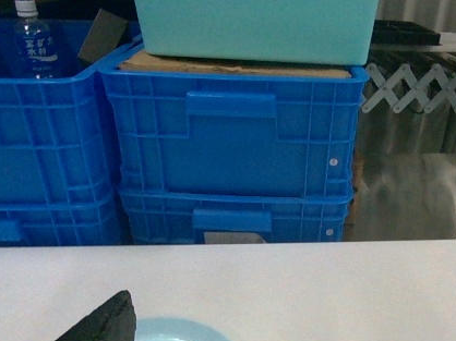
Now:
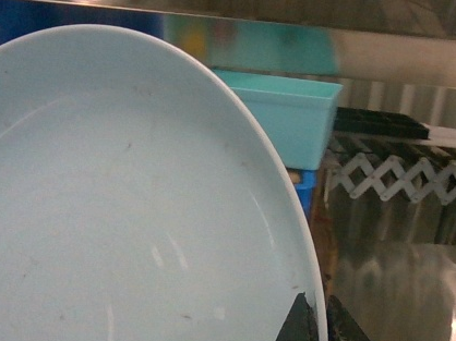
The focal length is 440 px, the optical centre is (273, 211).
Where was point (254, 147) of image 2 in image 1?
moved
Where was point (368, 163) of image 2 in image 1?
[379, 74]
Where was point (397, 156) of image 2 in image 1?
[408, 64]
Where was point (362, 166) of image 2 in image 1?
[374, 77]
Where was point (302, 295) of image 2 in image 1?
on the gripper
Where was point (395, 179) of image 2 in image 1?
[407, 89]
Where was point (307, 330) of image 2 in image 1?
on the gripper
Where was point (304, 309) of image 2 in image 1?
on the gripper
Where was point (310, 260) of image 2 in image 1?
moved
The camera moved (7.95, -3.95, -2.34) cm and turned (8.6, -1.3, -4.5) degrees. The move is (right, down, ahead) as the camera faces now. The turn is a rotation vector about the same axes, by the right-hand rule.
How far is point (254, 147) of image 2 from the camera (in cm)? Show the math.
Match in image 1: it moved, so can't triangulate
Depth: about 10.1 cm
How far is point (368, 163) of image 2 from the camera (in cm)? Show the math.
Match in image 1: (379, 74)
Lens distortion: small
Without the rotation = (379, 74) rotated by (-8.6, 1.3, 4.5) degrees = (394, 152)
Shift in x = 394 - 368 = 26 px
Pixels from centre = 394 - 273 = 121 px
Depth = (focal length * move right - pixels from centre * move ahead) / shift = (440 * 7.95 - 121 * (-2.34)) / 26 = (3498 - (-283.14)) / 26 = 3781.14 / 26 = 145.4 cm
